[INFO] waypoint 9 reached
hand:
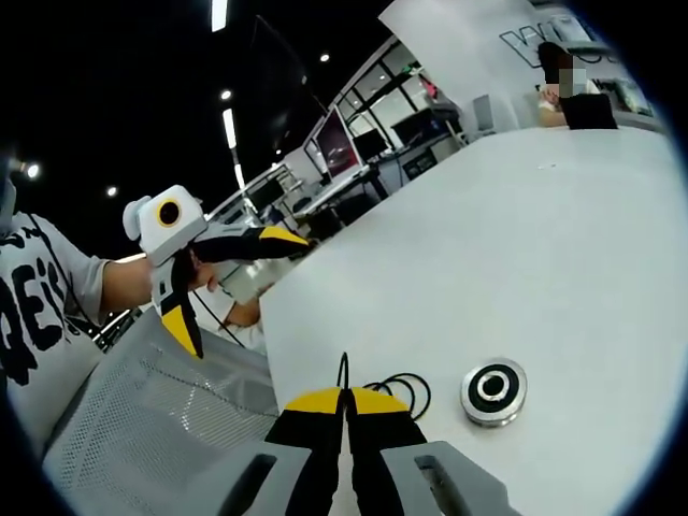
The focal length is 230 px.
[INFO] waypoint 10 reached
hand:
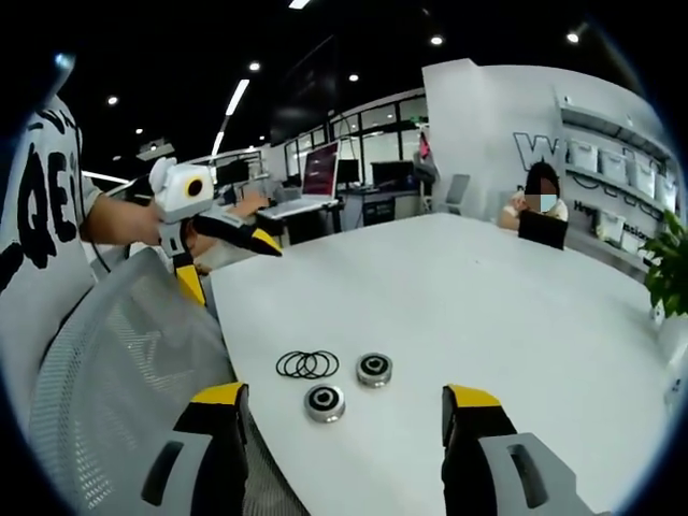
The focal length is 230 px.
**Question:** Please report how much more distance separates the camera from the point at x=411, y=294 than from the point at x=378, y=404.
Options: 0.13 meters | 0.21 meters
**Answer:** 0.21 meters

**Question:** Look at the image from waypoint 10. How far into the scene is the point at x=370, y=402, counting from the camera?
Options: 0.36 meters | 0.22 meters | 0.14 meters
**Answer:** 0.22 meters

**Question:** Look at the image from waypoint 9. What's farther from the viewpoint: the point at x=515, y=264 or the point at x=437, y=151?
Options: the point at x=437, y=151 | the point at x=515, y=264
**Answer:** the point at x=437, y=151

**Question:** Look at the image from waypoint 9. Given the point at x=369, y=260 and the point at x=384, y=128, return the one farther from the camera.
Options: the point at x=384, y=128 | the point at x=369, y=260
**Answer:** the point at x=384, y=128

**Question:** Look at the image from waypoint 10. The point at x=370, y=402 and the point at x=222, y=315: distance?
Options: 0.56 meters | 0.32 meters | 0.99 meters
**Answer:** 0.32 meters

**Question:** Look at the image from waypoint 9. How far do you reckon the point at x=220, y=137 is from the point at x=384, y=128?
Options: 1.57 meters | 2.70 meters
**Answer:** 2.70 meters

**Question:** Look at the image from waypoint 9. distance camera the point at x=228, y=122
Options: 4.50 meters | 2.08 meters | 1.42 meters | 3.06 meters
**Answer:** 2.08 meters

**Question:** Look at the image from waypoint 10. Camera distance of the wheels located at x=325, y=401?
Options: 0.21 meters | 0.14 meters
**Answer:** 0.21 meters

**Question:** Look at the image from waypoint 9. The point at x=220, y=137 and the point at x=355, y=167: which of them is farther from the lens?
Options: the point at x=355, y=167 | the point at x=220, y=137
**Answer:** the point at x=220, y=137

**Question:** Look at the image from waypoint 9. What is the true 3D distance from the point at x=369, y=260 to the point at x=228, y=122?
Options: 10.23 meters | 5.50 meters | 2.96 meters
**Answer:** 2.96 meters

